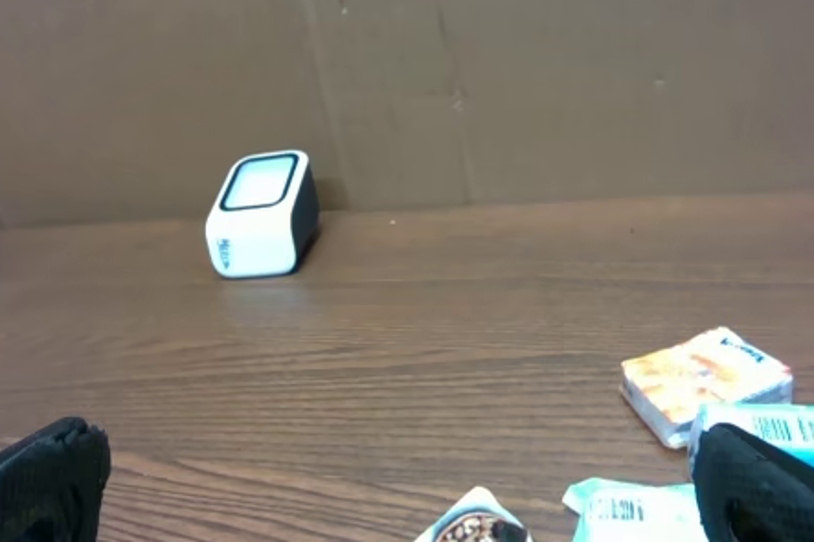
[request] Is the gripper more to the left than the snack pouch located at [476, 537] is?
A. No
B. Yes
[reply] B
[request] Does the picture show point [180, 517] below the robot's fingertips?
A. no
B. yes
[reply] B
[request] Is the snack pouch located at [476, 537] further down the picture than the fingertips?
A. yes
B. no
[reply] A
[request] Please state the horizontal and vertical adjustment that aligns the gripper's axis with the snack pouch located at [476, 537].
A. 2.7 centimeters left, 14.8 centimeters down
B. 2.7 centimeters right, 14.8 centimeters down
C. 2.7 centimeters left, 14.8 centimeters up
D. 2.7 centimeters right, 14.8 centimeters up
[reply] B
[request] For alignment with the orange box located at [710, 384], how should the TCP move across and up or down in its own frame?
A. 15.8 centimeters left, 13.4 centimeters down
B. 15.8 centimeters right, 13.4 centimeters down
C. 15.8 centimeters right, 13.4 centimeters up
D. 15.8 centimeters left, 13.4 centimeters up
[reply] B
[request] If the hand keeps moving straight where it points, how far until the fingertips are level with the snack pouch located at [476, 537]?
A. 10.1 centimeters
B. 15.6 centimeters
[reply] A
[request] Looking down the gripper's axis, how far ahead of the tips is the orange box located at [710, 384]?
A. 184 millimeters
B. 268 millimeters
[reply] A
